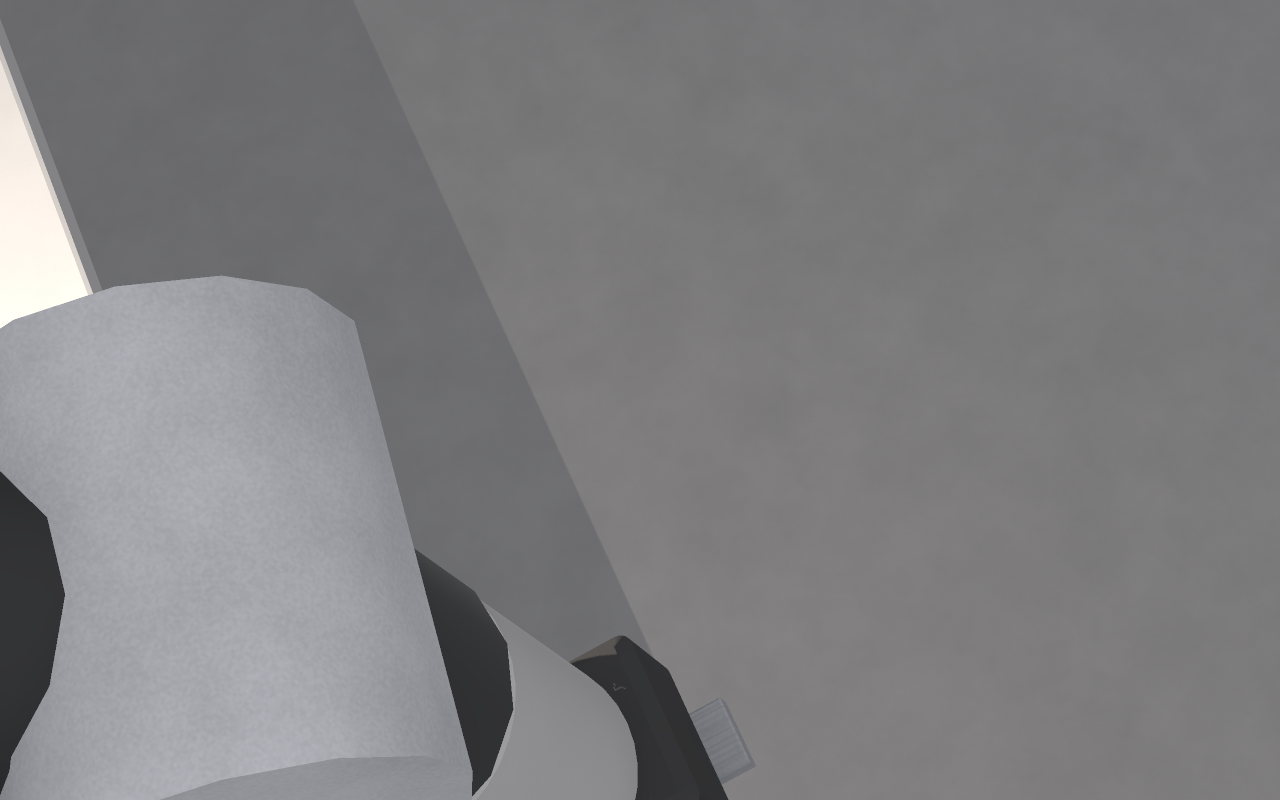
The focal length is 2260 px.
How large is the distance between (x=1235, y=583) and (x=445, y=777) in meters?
1.319

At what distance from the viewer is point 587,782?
1.507 ft

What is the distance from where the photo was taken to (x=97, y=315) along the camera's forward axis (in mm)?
348

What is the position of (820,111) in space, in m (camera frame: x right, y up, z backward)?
(0.141, 0.226, -1.768)

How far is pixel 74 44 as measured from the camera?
1884 millimetres

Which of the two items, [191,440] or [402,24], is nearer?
[191,440]

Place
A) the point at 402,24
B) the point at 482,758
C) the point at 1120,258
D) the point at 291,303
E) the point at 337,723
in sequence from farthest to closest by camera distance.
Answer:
1. the point at 402,24
2. the point at 1120,258
3. the point at 482,758
4. the point at 291,303
5. the point at 337,723

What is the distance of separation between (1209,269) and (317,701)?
1436 millimetres

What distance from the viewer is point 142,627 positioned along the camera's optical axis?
0.328 metres

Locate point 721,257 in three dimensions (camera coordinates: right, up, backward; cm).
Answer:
(6.3, 10.9, -173.4)

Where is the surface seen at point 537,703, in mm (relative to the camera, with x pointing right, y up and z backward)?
(-20, -58, -434)

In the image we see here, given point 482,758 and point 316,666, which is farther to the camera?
point 482,758

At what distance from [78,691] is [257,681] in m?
0.026

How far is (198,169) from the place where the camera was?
1.824 meters

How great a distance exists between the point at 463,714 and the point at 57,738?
92 mm

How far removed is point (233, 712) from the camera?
12.71 inches

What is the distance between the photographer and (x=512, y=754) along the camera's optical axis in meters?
0.424

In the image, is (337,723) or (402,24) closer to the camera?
(337,723)

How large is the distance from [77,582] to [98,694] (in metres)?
0.018

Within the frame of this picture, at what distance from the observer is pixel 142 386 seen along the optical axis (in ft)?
1.124

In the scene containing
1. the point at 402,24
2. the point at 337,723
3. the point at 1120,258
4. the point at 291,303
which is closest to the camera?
the point at 337,723

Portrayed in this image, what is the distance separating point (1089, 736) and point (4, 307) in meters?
0.859

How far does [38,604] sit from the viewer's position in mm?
330
